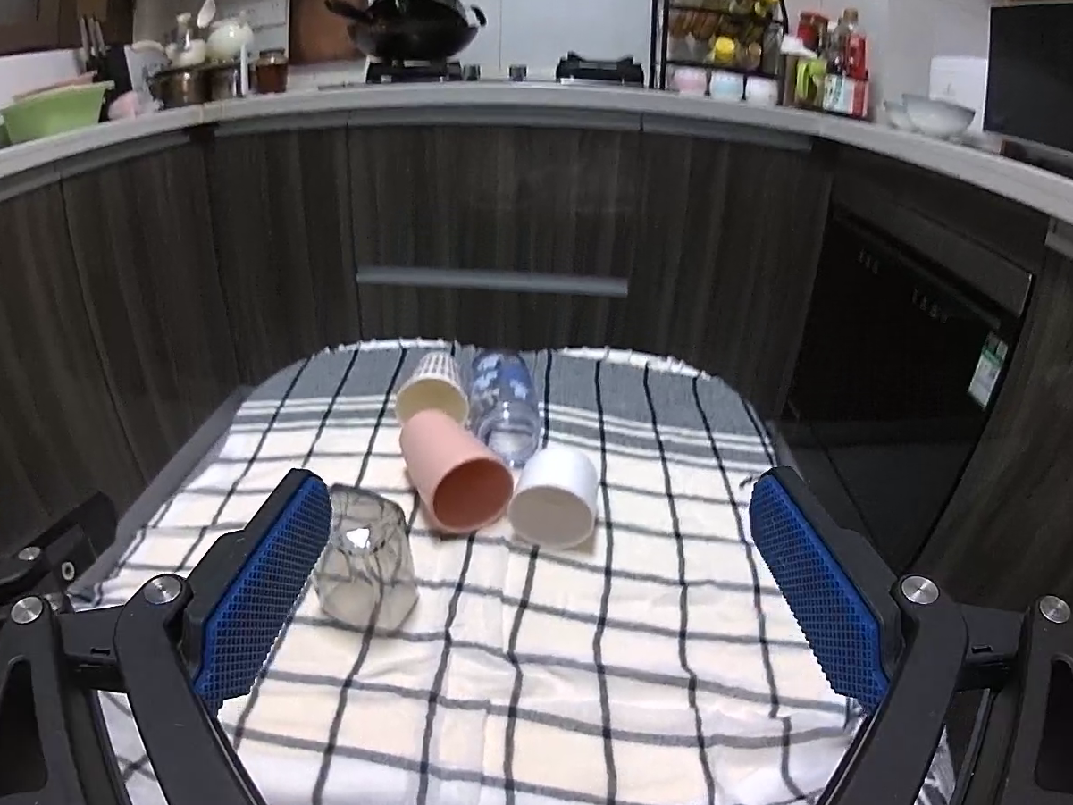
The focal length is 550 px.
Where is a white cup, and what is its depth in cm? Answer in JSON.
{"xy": [554, 503], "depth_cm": 39.4}
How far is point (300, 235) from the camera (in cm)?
111.5
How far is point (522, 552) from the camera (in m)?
0.405
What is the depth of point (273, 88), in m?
1.376
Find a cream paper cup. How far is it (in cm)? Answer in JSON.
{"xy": [434, 386], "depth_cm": 51.8}
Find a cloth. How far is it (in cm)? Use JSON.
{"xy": [628, 697], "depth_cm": 28.2}
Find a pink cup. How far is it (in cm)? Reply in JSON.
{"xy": [465, 482], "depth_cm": 43.7}
